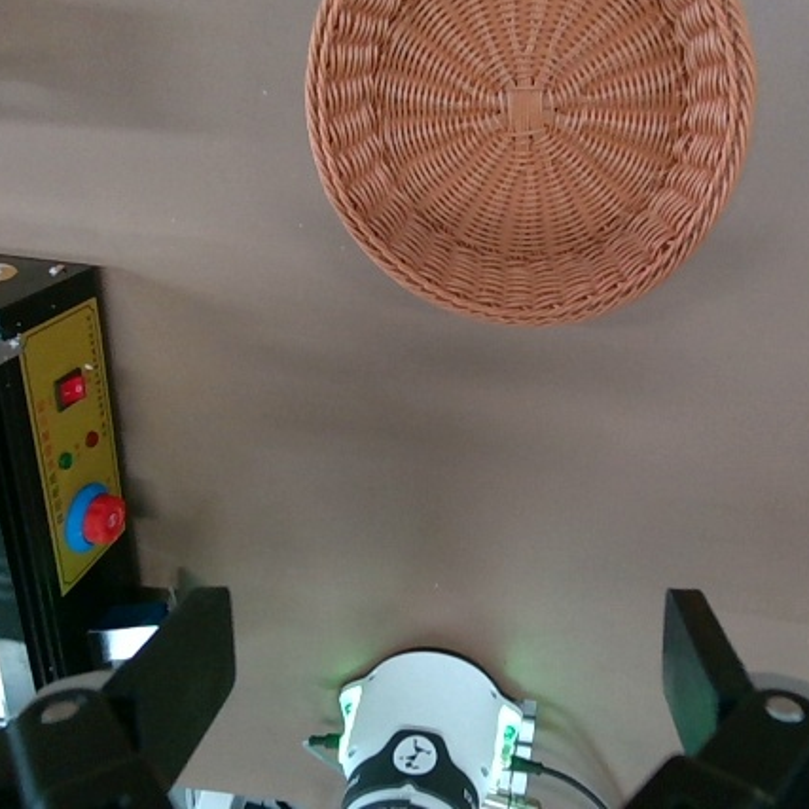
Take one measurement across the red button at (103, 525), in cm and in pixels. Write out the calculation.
Actual span ≈ 4.2 cm
Edges: (101, 545), (107, 494)
Apparent span = √((107 − 101)² + (545 − 494)²) = 51 px
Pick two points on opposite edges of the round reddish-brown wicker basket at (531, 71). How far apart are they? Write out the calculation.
Actual span ≈ 28.9 cm
Edges: (307, 111), (751, 111)
Apparent span = 751 − 307 = 444 px
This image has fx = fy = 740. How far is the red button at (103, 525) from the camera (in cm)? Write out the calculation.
Depth = focal length × actual span ÷ apparent span = 740 × 4.2 ÷ 51 = 60.9 cm
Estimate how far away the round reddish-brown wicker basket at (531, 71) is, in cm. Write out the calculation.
Depth = focal length × actual span ÷ apparent span = 740 × 28.9 ÷ 444 = 48.2 cm
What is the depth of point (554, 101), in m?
0.51
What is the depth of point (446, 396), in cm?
62.3
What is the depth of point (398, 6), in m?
0.50
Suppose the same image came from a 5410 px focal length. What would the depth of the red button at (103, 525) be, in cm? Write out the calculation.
Depth = focal length × actual span ÷ apparent span = 5410 × 4.2 ÷ 51 = 445.5 cm
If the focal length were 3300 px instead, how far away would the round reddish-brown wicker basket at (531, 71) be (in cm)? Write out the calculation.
Depth = focal length × actual span ÷ apparent span = 3300 × 28.9 ÷ 444 = 214.8 cm
